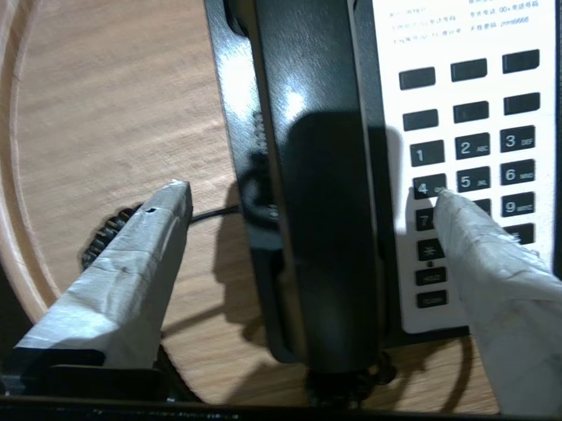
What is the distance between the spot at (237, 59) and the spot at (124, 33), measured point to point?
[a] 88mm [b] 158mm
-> [a]
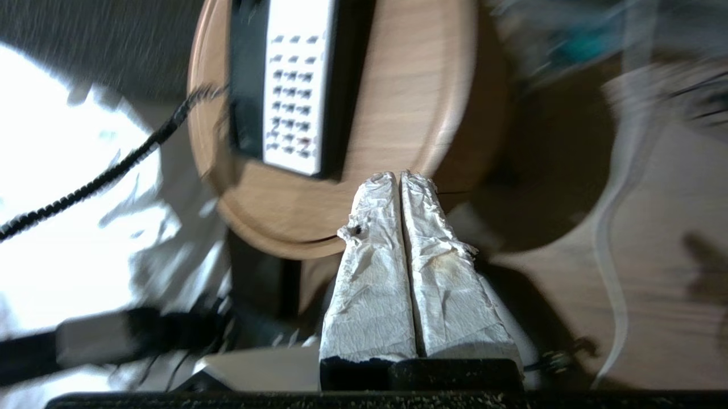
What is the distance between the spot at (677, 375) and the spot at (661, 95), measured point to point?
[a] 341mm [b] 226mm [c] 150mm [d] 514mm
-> [d]
